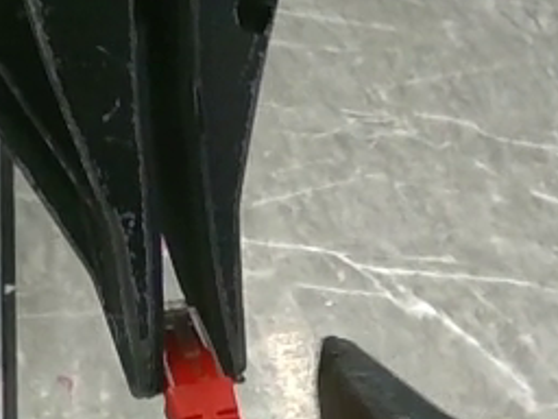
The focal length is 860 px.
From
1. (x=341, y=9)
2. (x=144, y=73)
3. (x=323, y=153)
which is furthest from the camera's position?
(x=341, y=9)

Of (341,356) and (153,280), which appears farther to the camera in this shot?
(153,280)

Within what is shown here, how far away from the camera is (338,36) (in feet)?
2.367

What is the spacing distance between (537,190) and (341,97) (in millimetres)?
160

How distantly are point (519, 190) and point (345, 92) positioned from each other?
15.1cm

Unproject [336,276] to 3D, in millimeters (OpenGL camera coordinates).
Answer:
(37, -45, -580)

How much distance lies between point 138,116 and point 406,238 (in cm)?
46.3

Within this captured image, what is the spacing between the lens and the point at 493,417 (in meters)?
0.525

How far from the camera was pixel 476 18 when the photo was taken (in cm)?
74.0

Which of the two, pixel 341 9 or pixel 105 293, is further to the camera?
pixel 341 9

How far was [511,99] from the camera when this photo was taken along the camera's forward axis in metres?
0.685

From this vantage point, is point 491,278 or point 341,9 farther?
point 341,9

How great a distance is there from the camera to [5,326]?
0.542 metres

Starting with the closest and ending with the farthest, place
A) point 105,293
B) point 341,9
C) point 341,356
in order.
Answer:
point 341,356
point 105,293
point 341,9

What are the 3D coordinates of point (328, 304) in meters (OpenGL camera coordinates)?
(0.031, -0.062, -0.566)

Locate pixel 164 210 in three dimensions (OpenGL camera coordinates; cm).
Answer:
(-2.3, 0.0, -16.8)

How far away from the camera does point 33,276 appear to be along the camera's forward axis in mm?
568

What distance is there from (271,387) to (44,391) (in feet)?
0.462

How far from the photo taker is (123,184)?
15.4 cm

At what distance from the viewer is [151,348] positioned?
0.170 meters

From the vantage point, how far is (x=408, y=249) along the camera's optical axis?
59.5 cm

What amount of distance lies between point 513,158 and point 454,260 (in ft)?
0.344
